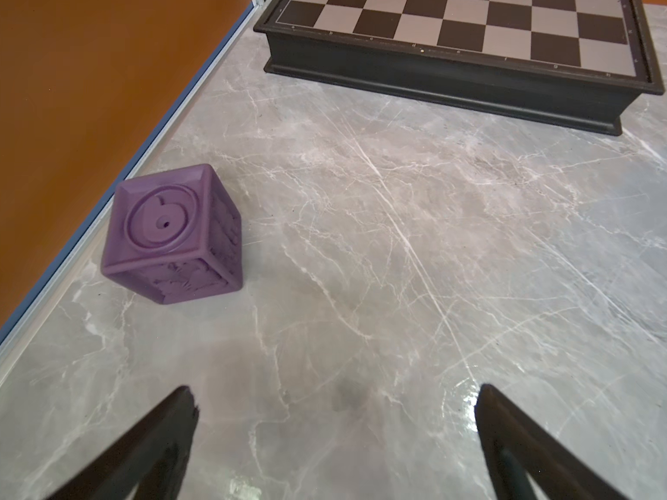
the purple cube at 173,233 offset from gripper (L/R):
Left 0.085 m.
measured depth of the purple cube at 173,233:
0.152 m.
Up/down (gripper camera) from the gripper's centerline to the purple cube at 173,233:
Up.
